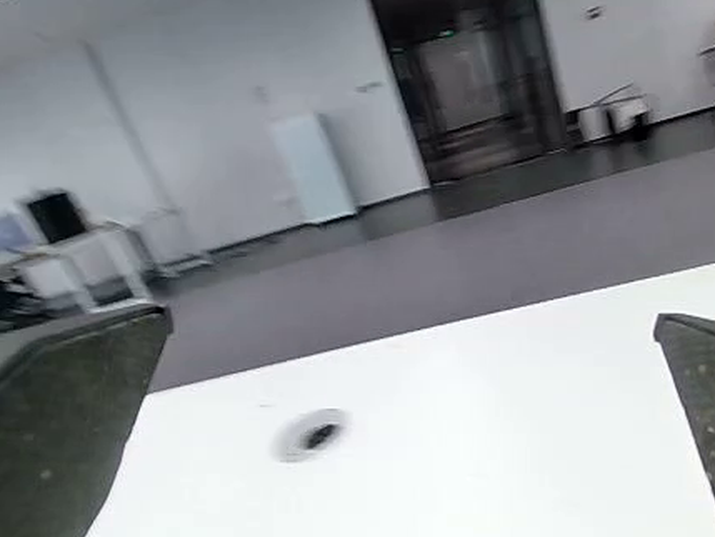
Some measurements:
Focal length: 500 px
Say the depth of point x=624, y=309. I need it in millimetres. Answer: around 378 millimetres
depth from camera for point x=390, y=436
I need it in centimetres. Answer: around 32.3 centimetres
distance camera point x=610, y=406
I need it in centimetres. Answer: around 27.4 centimetres
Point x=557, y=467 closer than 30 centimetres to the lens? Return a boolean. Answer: true
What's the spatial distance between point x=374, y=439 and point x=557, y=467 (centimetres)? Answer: around 12.3 centimetres
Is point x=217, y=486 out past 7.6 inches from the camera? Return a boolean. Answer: true
